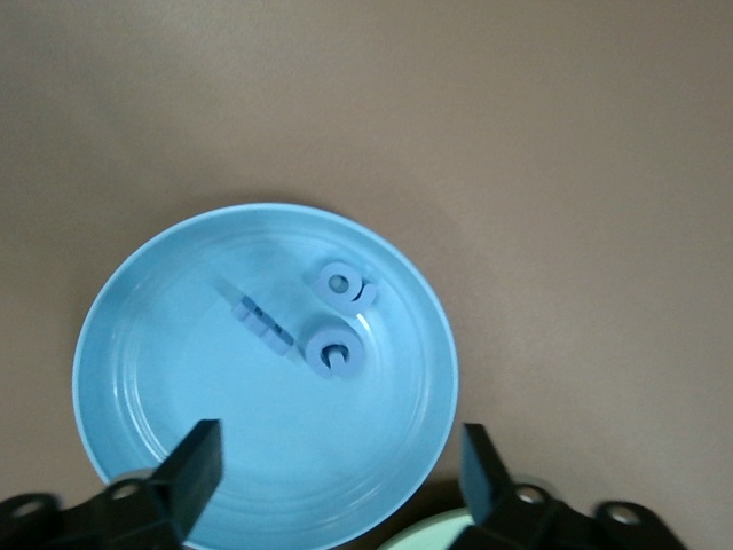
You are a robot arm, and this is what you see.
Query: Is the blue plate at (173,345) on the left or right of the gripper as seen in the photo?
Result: left
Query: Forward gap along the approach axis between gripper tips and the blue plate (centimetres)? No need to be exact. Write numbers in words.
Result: eight centimetres
